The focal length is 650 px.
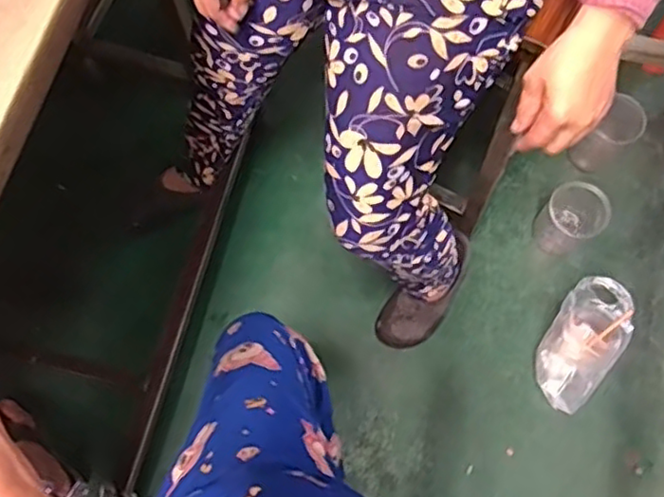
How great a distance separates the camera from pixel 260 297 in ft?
4.125

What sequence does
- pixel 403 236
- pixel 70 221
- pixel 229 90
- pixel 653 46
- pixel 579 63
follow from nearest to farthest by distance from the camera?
pixel 579 63 → pixel 403 236 → pixel 229 90 → pixel 653 46 → pixel 70 221

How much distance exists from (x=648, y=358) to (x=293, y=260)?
0.696 metres

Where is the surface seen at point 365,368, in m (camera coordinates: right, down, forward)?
(0.062, 0.222, 1.204)

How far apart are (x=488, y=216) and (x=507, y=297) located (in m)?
0.173

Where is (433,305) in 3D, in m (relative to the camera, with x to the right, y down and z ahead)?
(0.181, 0.103, 1.166)

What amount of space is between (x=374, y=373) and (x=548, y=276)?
395 mm

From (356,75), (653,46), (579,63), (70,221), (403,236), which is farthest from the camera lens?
(70,221)

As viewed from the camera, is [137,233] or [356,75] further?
[137,233]

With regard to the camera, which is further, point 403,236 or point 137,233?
point 137,233

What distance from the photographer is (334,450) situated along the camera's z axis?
75.2 cm

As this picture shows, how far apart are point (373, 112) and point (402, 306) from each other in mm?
567

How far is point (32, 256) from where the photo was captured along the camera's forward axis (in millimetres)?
1228

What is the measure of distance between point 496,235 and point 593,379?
1.085 ft

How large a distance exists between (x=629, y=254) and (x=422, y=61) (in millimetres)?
850

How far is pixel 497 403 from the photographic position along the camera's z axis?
46.72 inches

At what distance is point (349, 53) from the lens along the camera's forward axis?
65.5 centimetres

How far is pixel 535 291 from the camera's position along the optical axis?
4.139 feet

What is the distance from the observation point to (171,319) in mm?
1104

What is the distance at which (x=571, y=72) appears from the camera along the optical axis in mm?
569

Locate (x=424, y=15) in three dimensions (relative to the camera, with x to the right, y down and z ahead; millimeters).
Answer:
(86, -217, 604)

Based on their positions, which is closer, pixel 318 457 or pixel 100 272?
pixel 318 457

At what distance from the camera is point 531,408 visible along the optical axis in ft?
3.871
